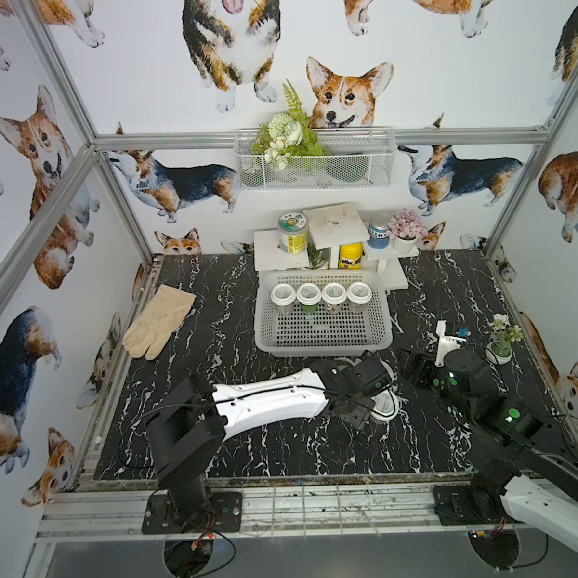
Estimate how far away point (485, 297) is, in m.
1.122
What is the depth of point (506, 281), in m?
1.201
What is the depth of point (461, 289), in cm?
114.7
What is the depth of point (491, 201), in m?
1.135
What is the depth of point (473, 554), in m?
0.706
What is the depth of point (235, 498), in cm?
76.5
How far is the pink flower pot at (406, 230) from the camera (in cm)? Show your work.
Real size ≈ 9.6 cm
Edges: (393, 243), (420, 217)
Size in pixels = √((420 − 393)² + (243 − 217)²) = 37 px
Focal length ≈ 360 px
Distance = focal length × real size ÷ size in pixels = 360 × 9.6 ÷ 37 = 93.4 cm
